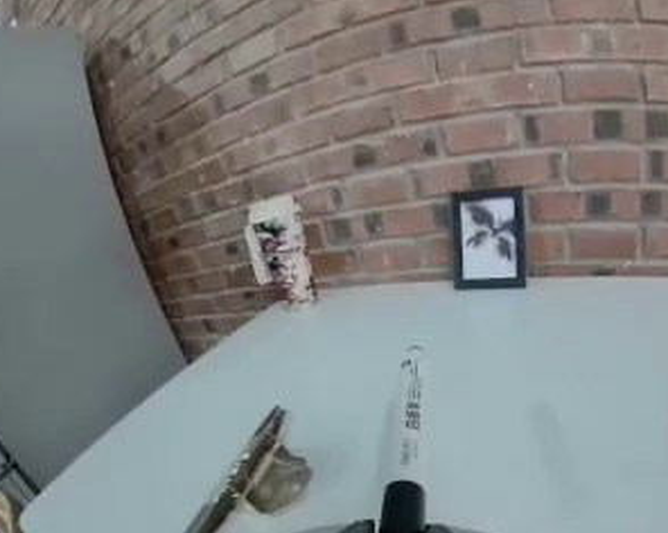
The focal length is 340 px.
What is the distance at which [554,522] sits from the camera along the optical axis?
0.129 meters

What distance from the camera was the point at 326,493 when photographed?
8.01 inches

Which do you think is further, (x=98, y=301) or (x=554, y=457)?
(x=98, y=301)

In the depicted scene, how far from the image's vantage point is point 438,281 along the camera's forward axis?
0.572m

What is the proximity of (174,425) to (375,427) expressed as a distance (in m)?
0.238

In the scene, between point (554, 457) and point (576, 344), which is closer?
point (554, 457)

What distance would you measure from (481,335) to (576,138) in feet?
1.057

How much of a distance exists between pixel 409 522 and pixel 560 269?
20.21 inches

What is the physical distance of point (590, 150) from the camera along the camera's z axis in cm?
41.0

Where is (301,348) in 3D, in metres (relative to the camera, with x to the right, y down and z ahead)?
(-0.045, 0.107, 0.447)

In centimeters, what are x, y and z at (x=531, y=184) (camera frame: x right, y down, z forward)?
(28.2, -13.5, 46.4)

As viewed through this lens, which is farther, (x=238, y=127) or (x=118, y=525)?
(x=238, y=127)

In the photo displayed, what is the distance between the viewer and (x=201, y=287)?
860 millimetres

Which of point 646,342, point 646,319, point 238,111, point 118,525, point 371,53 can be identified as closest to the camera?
point 118,525

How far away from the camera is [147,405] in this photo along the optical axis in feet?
1.346

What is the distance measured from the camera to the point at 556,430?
0.194 m

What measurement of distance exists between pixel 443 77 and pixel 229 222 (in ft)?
1.616

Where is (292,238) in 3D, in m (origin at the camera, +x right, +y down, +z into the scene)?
(-0.067, -0.046, 0.569)

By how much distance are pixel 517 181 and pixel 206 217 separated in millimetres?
622

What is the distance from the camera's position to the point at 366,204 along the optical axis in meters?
0.597

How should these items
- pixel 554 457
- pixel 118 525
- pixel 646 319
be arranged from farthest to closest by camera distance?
pixel 646 319 → pixel 118 525 → pixel 554 457

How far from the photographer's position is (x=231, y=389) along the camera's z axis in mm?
392

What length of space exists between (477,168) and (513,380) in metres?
0.345
